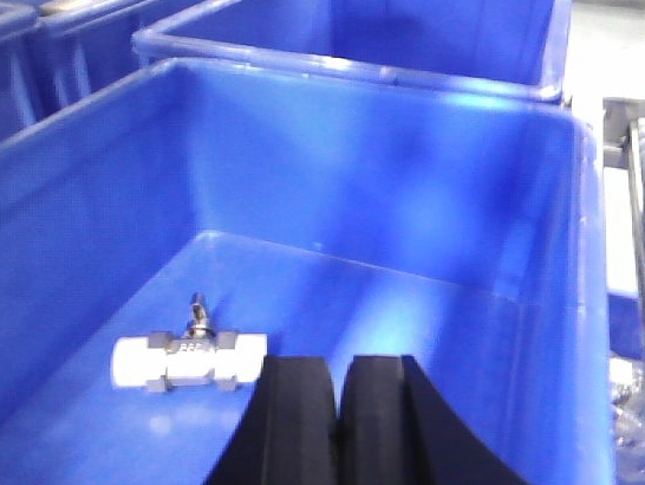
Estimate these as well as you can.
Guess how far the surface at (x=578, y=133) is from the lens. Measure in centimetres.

~35.9 cm.

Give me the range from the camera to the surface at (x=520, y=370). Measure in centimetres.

~37.1 cm.

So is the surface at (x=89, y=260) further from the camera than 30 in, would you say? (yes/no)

No.

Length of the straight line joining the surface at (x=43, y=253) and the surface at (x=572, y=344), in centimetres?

~30.6 cm.

